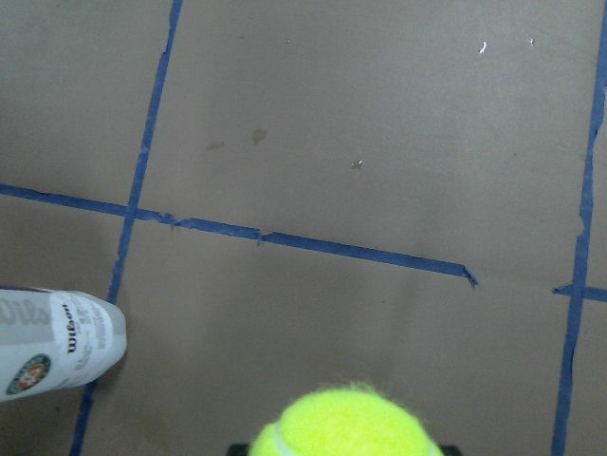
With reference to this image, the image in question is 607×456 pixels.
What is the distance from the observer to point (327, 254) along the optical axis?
386 millimetres

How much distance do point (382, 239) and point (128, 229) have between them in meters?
0.24

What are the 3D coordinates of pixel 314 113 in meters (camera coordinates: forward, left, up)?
(0.406, -0.009, 0.104)

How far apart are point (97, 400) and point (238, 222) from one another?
20.5 cm

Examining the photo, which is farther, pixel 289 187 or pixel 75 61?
pixel 75 61

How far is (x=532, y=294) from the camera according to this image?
1.177 feet

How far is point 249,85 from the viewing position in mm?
418

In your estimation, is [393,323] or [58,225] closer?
[393,323]

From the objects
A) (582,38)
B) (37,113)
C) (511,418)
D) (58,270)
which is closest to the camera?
(511,418)

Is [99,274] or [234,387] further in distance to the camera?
[99,274]

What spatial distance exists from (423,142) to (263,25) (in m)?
0.19

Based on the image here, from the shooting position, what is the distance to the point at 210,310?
0.39 metres

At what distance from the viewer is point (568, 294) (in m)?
0.35

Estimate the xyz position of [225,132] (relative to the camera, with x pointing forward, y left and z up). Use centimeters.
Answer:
(41.5, 7.5, 8.9)

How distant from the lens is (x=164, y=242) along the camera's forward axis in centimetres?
40.8

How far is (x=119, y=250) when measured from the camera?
1.357ft

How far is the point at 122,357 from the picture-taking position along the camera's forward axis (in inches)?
15.70

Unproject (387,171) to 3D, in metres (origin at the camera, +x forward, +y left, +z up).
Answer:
(0.389, -0.073, 0.049)

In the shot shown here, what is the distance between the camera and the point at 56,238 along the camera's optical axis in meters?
0.42

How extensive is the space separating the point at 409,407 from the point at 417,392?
1.4 cm

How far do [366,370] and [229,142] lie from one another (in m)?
0.24

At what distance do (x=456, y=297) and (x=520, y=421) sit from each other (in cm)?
10.7

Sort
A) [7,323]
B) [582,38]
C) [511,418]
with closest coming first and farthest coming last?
[7,323]
[511,418]
[582,38]
